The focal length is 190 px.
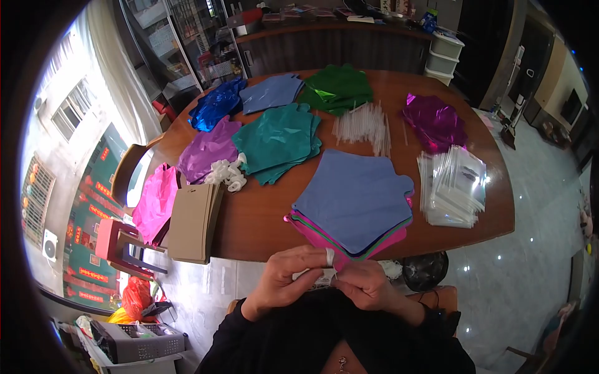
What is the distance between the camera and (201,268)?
1.104 meters

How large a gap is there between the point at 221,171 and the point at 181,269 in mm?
1225

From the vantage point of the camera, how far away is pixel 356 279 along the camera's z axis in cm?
23.9

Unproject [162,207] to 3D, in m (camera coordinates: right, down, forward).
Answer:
(-0.441, 0.051, 0.428)

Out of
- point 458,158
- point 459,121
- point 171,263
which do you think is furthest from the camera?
point 171,263

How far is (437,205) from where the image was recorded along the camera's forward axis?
36.9 cm

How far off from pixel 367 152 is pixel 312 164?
14.0 cm

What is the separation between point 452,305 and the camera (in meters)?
0.510

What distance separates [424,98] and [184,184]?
0.865m

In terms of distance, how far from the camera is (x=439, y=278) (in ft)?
2.451

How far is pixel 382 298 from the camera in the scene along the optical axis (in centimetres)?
24.0

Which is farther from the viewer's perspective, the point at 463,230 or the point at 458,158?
the point at 458,158

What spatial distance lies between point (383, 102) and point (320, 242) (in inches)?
19.09

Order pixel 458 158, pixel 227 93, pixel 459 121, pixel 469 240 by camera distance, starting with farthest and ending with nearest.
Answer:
pixel 227 93, pixel 459 121, pixel 458 158, pixel 469 240

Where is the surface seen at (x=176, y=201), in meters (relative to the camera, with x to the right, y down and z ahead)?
(-0.346, 0.030, 0.392)

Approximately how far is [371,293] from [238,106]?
670mm

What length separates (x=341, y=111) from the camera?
20.73 inches

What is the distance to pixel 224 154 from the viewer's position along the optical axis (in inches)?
19.20

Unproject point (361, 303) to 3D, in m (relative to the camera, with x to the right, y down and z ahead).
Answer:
(0.068, 0.165, 0.236)

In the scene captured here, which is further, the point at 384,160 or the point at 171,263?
the point at 171,263

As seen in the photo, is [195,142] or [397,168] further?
[195,142]

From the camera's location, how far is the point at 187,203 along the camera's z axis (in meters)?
0.386

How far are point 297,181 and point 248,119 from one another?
29.5cm
